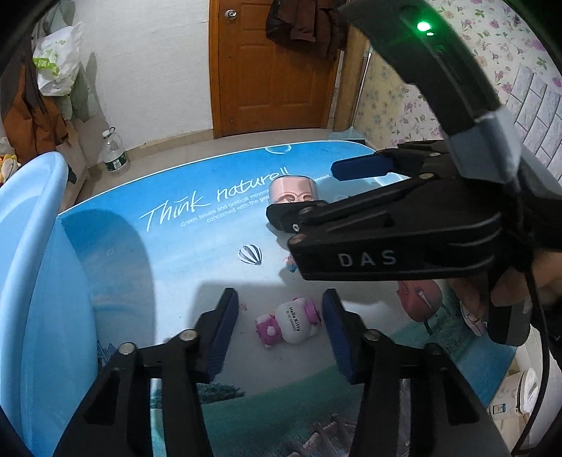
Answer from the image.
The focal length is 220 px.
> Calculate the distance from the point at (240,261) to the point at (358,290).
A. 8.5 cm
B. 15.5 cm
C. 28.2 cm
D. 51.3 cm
A.
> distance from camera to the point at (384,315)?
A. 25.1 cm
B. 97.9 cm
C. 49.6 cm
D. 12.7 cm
D.
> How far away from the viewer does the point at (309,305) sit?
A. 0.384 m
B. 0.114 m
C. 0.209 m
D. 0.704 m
B.
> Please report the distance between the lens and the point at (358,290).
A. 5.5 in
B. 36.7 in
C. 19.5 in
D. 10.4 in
A.
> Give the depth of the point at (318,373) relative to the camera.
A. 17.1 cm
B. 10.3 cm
B.
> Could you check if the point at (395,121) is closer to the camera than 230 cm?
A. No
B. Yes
B.
